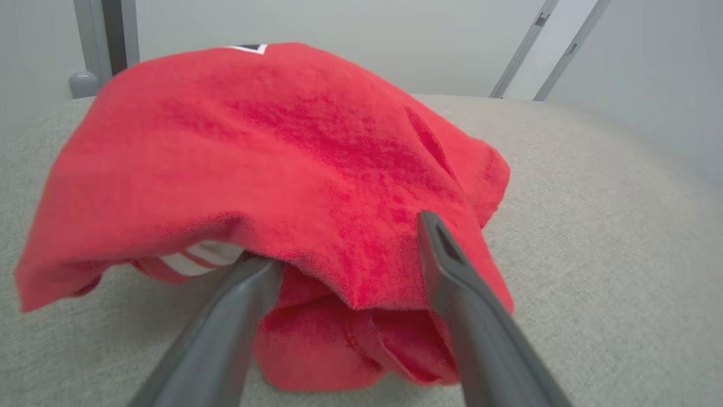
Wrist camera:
Checking: how far is pixel 682,309 from my camera right now? (Unit: cm)
=> 22.9 cm
Depth of the striped garment near 281,160 from the viewer? (Unit: cm)
=> 10.3 cm
How far off is pixel 118,298 from whoever took this picture? (Unit: cm)
=> 13.4 cm
What depth would a depth sensor at the camera report for pixel 147,352? (Unit: cm)
=> 12.1 cm
Where along the depth axis is pixel 699,89, counting from the camera? (Unit: cm)
=> 70.8 cm
